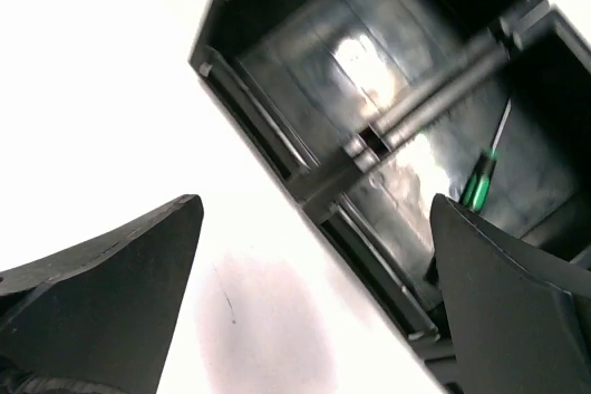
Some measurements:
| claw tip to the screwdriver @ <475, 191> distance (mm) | 179 |
